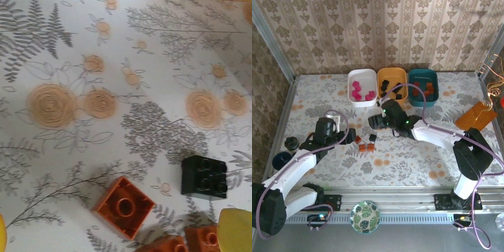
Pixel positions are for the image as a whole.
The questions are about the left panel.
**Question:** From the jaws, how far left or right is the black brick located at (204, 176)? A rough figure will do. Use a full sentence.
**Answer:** The horizontal offset in the image from the tool tip to the black brick located at (204, 176) is 8 centimetres to the right.

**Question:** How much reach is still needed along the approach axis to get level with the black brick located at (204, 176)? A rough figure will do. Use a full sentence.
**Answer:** The forward offset of the black brick located at (204, 176) from the gripper's fingertips along the gripper's pointing direction is 10 centimetres.

